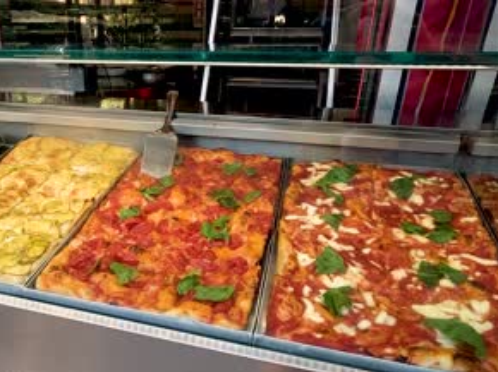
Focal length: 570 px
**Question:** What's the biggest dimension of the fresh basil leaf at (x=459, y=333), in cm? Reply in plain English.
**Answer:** Along its longest axis, the fresh basil leaf at (x=459, y=333) measures 8.7 cm.

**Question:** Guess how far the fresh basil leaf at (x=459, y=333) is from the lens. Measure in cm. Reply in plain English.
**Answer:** Relative to the camera, the fresh basil leaf at (x=459, y=333) sits at a depth of 76.2 cm.

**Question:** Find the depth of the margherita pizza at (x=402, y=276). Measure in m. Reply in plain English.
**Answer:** The margherita pizza at (x=402, y=276) appears at a camera distance of 0.895 m.

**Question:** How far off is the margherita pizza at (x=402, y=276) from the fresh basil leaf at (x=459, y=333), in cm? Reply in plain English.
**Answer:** The distance separating the fresh basil leaf at (x=459, y=333) and the margherita pizza at (x=402, y=276) is roughly 14.9 cm.

